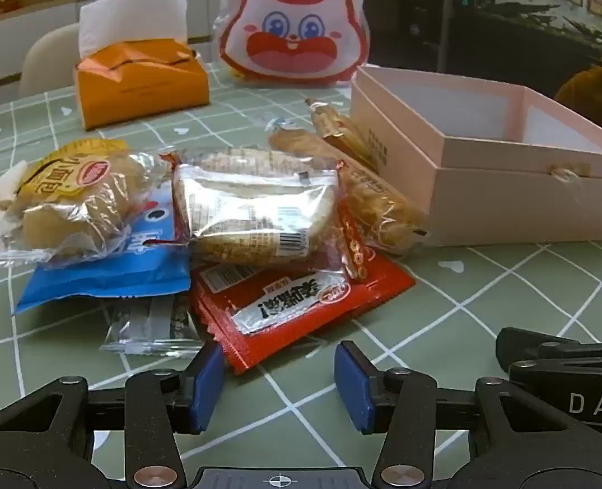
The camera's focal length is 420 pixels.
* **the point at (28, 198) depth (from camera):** 7 inches.
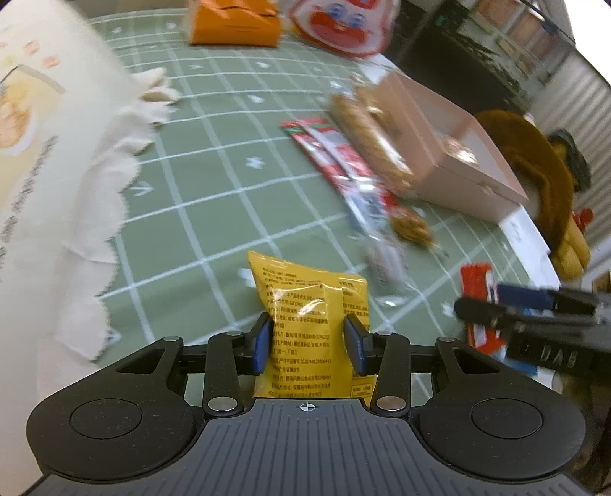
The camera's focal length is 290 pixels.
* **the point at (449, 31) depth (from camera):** 59 inches.
